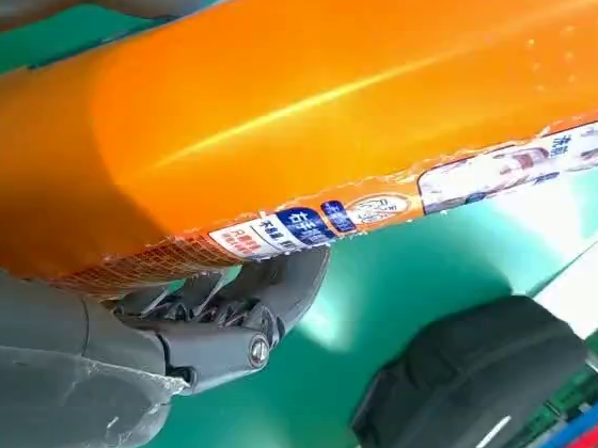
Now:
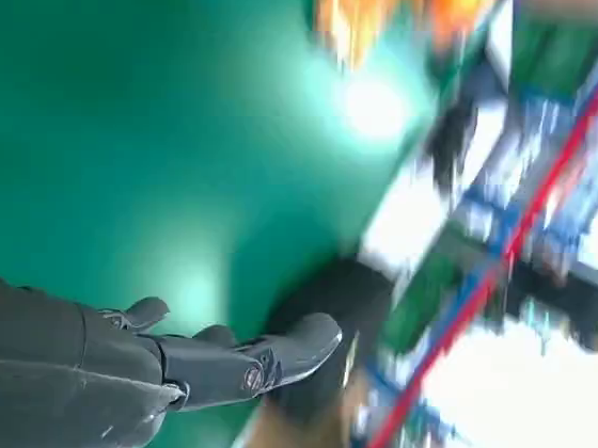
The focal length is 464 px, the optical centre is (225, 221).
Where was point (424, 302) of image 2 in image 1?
[538, 418]
